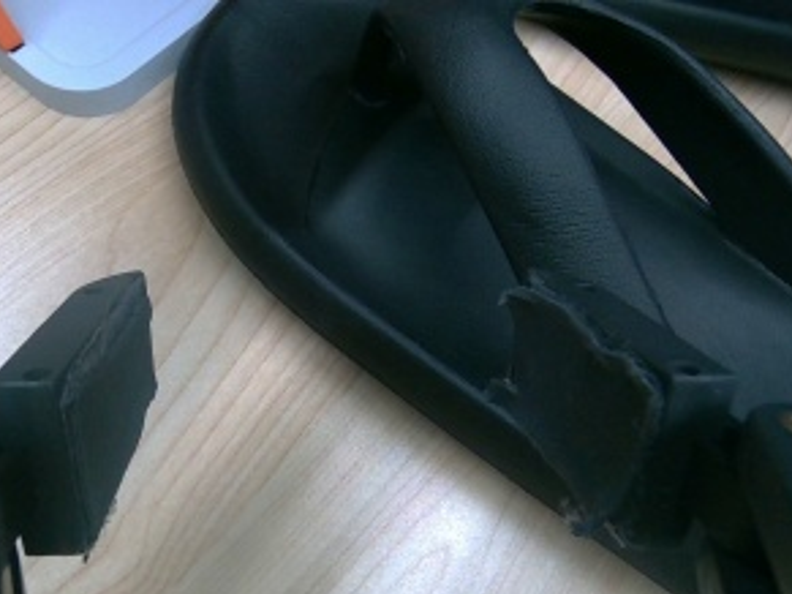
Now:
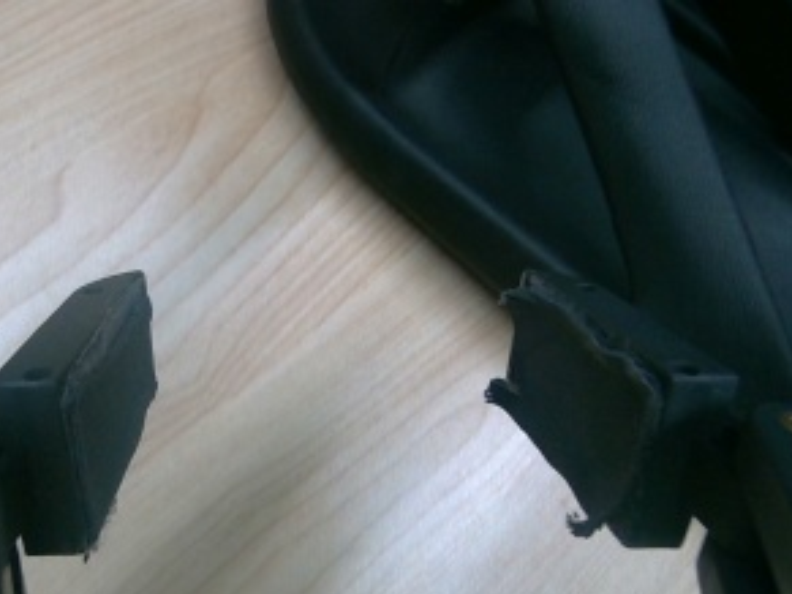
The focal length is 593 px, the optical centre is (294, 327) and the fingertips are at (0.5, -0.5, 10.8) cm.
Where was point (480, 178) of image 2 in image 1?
[412, 317]
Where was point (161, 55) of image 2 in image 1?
[68, 196]
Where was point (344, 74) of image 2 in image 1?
[259, 213]
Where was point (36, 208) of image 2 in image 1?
out of view
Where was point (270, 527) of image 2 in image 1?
out of view
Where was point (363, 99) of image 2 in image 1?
[280, 239]
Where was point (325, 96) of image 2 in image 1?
[242, 237]
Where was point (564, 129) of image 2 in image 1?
[484, 249]
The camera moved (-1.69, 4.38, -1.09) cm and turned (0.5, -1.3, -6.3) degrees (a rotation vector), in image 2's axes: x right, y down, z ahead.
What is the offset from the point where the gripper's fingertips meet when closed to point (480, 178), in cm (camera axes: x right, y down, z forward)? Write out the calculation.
Match in image 1: (412, 317)
Lens distortion: small
Corrected for the turn = (412, 317) rotated by (-0.5, 1.3, 6.3) degrees = (426, 336)
Shift in y = 336 - 178 = 158 px
Pixels from centre = 336 - 327 = 9 px
Depth = (focal length * move down - pixels from centre * move ahead) / shift = (593 * 4.38 - 9 * (-1.09)) / 158 = (2597.34 - (-9.81)) / 158 = 2607.15 / 158 = 16.5 cm
Right of the camera = (x - centre x) * depth / focal length = (480 - 294) * 16.5 / 593 = 5.2 cm
Down from the camera = (y - centre y) * depth / focal length = (178 - 327) * 16.5 / 593 = -4.1 cm
Offset = (right, down, depth) - fingertips = (5.2, -4.1, 16.5) - (0.5, -0.5, 10.8) = (4.7, -3.6, 5.7) cm
Between the fingers? no
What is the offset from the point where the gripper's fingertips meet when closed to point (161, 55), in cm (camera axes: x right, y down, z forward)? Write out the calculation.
Match in image 1: (68, 196)
Lens distortion: small
Corrected for the turn = (68, 196) rotated by (-0.5, 1.3, 6.3) degrees = (99, 179)
Shift in y = 179 - 55 = 124 px
Pixels from centre = 179 - 327 = -148 px
Depth = (focal length * move down - pixels from centre * move ahead) / shift = (593 * 4.38 - (-148) * (-1.09)) / 124 = (2597.34 - 161.32) / 124 = 2436.02 / 124 = 19.6 cm
Right of the camera = (x - centre x) * depth / focal length = (161 - 294) * 19.6 / 593 = -4.4 cm
Down from the camera = (y - centre y) * depth / focal length = (55 - 327) * 19.6 / 593 = -9.0 cm
Offset = (right, down, depth) - fingertips = (-4.4, -9.0, 19.6) - (0.5, -0.5, 10.8) = (-4.9, -8.5, 8.8) cm
Between the fingers? no
